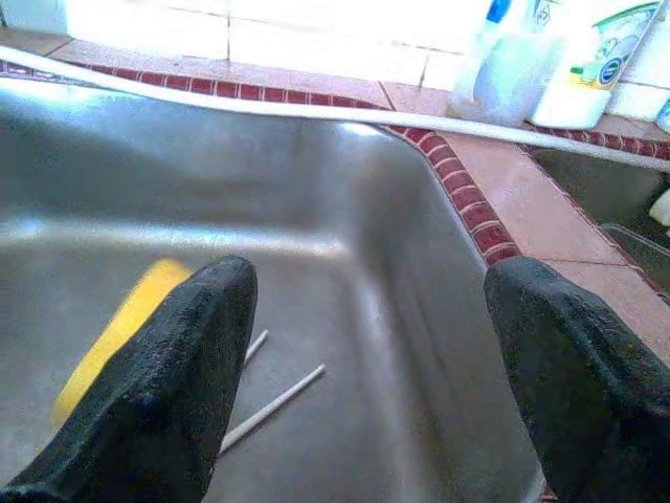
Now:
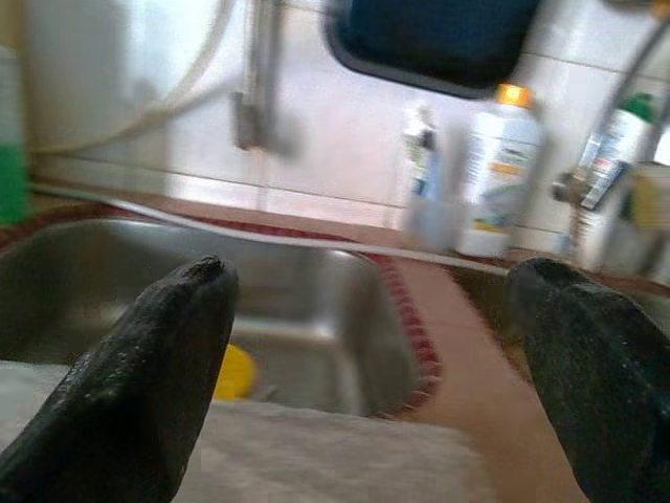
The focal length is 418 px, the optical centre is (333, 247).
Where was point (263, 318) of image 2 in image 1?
[243, 225]
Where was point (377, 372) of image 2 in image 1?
[430, 324]
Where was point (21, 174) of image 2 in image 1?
out of view
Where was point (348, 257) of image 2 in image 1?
[373, 135]
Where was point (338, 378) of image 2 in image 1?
[358, 313]
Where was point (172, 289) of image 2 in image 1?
on the gripper
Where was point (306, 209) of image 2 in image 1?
[297, 55]
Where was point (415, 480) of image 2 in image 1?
out of view
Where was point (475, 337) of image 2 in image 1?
[623, 285]
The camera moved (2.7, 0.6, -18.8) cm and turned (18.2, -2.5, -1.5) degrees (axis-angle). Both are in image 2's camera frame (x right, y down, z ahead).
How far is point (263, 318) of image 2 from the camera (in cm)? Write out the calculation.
Same point in image 1: (243, 225)
Lens distortion: small
With the camera's turn undone = (243, 225) rotated by (-18.2, 2.5, 1.5) degrees = (258, 358)
Disparity in y = 358 - 318 = 40 px
Pixels from centre = 358 - 247 = 111 px
Depth = (focal length * move down - pixels from centre * move ahead) / disparity = (418 * 0.6 - 111 * (-18.8)) / 40 = (250.8 - (-2086.8)) / 40 = 2337.6 / 40 = 58.4 cm
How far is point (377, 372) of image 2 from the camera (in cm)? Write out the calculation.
Same point in image 1: (430, 324)
Lens distortion: small
With the camera's turn undone = (430, 324) rotated by (-18.2, 2.5, 1.5) degrees = (459, 481)
Disparity in y = 481 - 372 = 109 px
Pixels from centre = 481 - 247 = 234 px
Depth = (focal length * move down - pixels from centre * move ahead) / disparity = (418 * 0.6 - 234 * (-18.8)) / 109 = (250.8 - (-4399.2)) / 109 = 4650 / 109 = 42.7 cm
